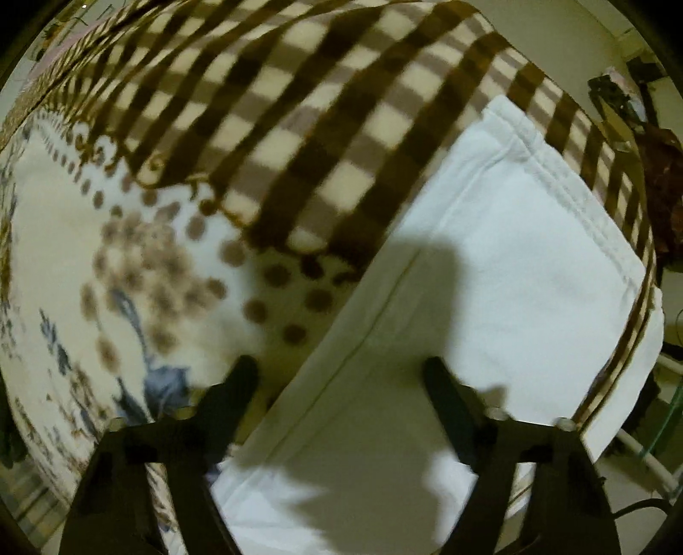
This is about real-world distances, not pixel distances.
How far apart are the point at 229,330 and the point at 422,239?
0.277ft

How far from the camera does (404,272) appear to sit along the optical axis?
3.83 inches

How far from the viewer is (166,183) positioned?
9.0 centimetres

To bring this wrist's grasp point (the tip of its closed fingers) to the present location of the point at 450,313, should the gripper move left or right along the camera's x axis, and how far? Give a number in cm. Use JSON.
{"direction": "right", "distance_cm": 4.3}

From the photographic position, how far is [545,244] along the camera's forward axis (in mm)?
96

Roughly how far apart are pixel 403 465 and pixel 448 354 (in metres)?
0.065

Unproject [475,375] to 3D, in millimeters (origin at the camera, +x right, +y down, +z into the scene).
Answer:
(61, 39, 104)

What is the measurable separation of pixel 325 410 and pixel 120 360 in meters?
0.114

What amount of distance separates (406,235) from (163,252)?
10.1 centimetres

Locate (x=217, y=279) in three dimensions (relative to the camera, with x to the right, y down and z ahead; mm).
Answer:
(-49, -4, 96)

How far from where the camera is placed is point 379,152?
9.3 cm

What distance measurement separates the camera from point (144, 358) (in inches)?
3.98

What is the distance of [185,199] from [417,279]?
0.100 metres

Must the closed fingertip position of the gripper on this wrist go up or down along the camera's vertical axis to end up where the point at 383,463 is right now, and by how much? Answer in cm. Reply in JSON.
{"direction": "down", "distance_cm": 5.0}

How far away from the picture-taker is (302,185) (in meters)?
0.093

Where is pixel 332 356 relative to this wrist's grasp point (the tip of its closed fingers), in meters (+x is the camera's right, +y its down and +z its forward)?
(-0.005, -0.011, -0.029)

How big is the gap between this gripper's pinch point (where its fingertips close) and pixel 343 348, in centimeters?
3.2

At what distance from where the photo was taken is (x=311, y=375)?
0.101m

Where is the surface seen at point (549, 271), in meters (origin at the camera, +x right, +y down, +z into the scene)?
(0.101, -0.009, 0.098)

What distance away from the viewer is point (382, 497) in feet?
0.374

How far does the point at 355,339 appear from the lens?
0.100 m

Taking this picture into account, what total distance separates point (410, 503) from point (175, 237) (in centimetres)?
18.8
